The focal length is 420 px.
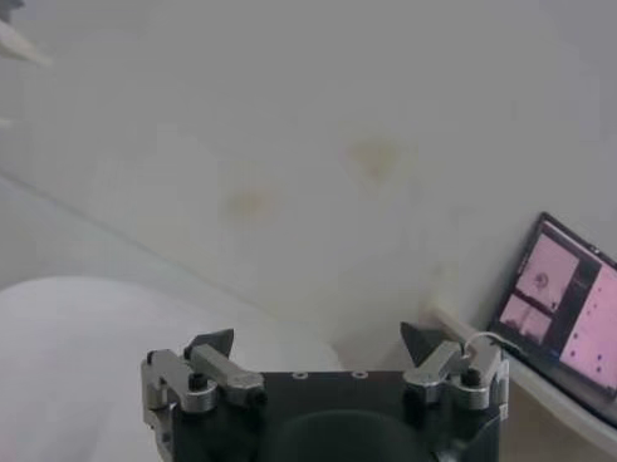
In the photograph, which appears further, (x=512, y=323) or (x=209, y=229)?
(x=512, y=323)

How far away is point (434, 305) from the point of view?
0.778 meters

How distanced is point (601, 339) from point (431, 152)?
52.3 centimetres

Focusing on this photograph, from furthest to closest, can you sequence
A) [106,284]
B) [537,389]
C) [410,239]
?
[410,239] → [537,389] → [106,284]

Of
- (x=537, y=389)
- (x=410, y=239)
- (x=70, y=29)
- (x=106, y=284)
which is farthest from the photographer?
(x=410, y=239)

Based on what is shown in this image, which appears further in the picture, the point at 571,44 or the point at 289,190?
the point at 571,44

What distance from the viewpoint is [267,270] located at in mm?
699

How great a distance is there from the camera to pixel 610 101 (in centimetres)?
79.1

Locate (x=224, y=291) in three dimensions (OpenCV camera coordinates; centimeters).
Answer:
(-13.8, 10.0, 67.4)

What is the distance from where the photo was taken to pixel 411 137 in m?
0.720

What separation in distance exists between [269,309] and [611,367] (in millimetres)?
704

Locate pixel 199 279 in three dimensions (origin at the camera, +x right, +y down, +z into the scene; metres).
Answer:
(-0.177, 0.078, 0.663)

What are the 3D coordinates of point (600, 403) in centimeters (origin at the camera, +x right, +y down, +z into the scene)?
(42.9, 25.4, 60.7)

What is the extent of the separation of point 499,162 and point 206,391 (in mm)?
752

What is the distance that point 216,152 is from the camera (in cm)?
65.5

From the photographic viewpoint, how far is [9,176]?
0.593 meters

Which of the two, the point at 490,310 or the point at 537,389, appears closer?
the point at 537,389

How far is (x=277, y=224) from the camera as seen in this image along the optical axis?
69.2 cm

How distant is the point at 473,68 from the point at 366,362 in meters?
0.556

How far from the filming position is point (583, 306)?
32.28 inches

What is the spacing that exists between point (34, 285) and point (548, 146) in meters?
0.835

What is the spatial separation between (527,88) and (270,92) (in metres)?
0.465

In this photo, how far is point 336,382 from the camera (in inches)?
6.40
